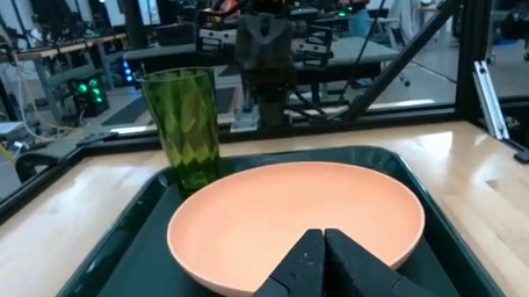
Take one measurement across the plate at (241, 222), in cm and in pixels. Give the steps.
Real size ≈ 24.5 cm
Edges: (171, 251), (417, 198)
Size in the image = √((417 - 171)² + (251 - 198)²) = 252 px
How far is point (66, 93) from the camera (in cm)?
443.9
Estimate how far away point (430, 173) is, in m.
0.513
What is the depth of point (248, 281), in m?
0.333
